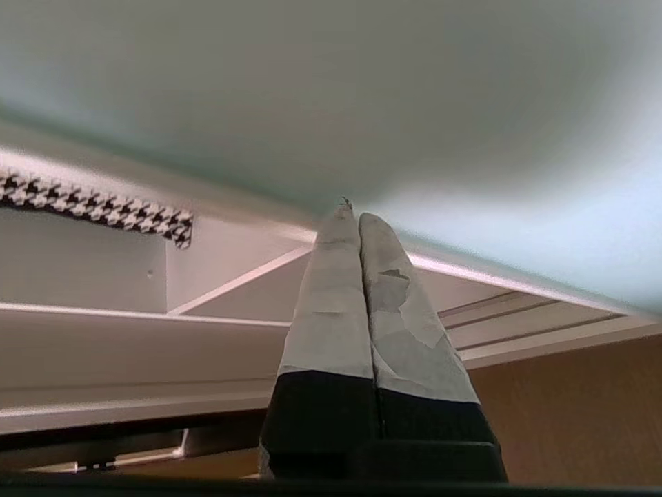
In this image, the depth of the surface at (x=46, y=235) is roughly 486 millimetres.
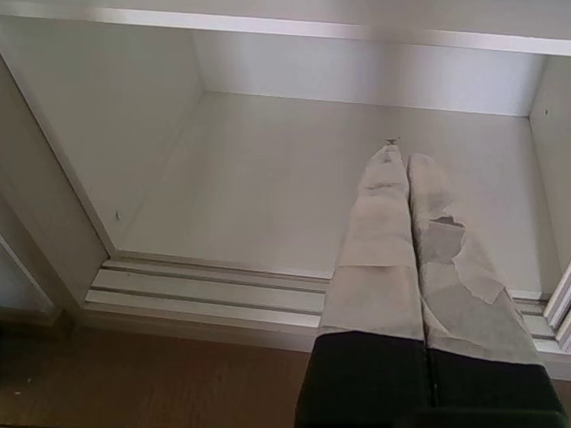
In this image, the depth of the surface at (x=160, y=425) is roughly 791 millimetres.
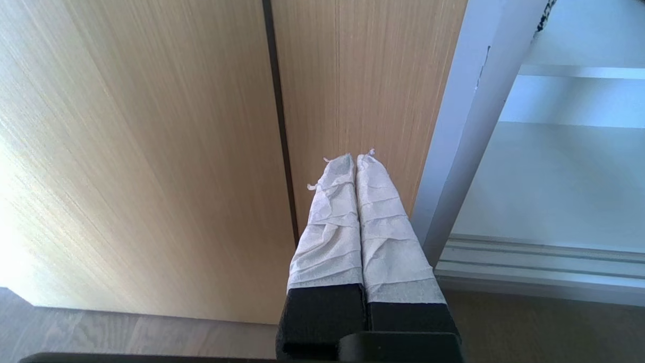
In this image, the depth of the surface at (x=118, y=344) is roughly 767 millimetres.
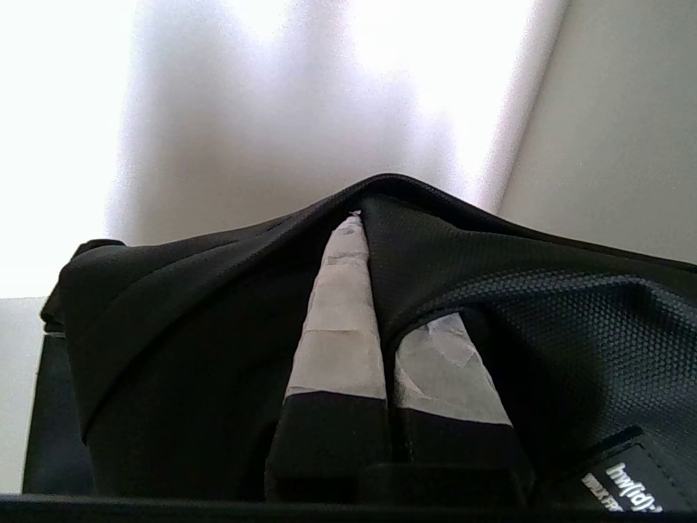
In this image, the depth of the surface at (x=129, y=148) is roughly 361 millimetres.
